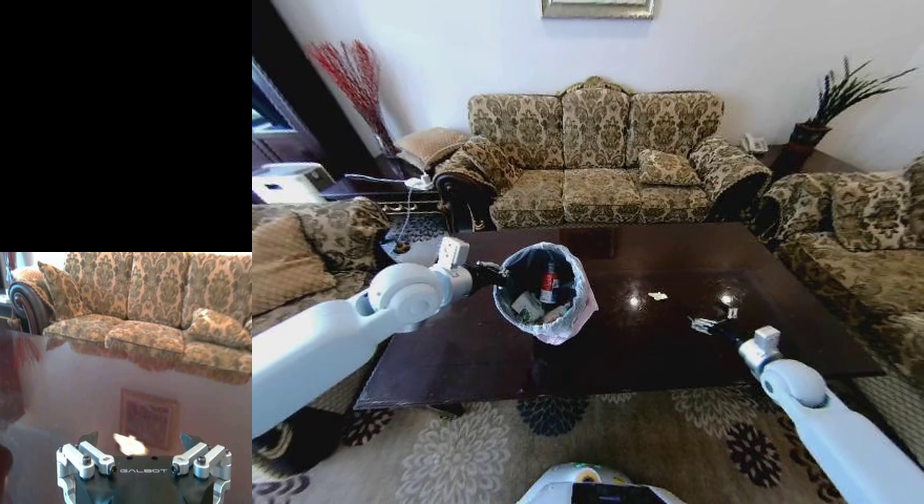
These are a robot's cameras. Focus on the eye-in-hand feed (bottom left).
1. What's the straight distance from the spot at pixel x=118, y=397 over to the scrap at x=128, y=444 in meters? No need to be exact. Leave out the unit.
0.17
2. Looking at this photo, what's the depth of the spot at pixel x=180, y=382 in meters? No need to be exact. Leave out the unit.
0.64
3. At what distance from the camera does the spot at pixel x=118, y=397 appear in meters? No need to be exact. Leave out the unit.
0.53
4. Say which is more distant from the camera: the scrap at x=128, y=444 or the spot at pixel x=27, y=491.
scrap at x=128, y=444
5. Guess how far the spot at pixel x=160, y=293 is from the lens. [meters] No need to be exact. Leave out the unit.
1.61
6. With the spot at pixel x=115, y=353 as zero, what's the depth of the spot at pixel x=2, y=318 in meters? No need to be exact. Leave out the unit.
0.74
